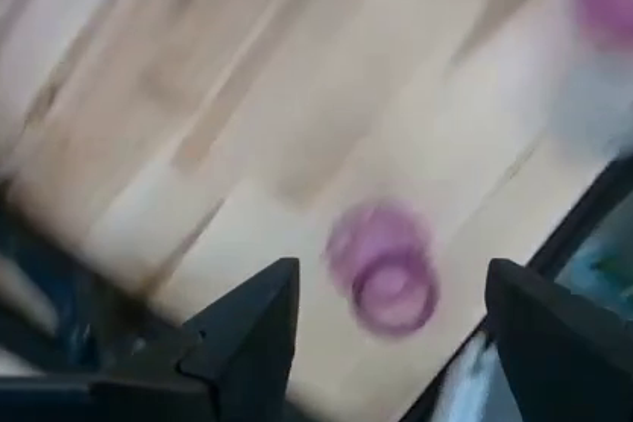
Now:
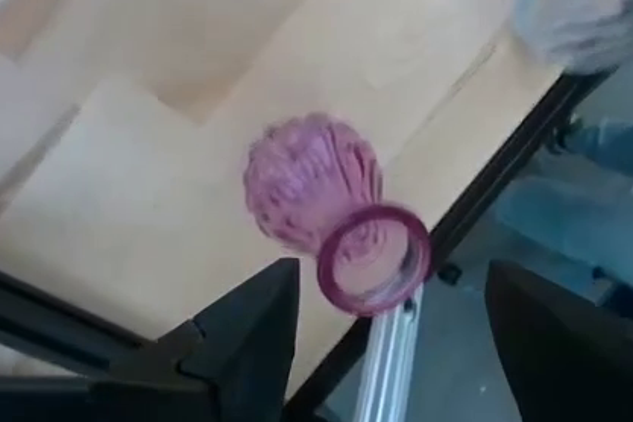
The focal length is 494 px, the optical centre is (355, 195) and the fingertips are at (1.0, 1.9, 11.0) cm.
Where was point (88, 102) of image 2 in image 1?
[230, 196]
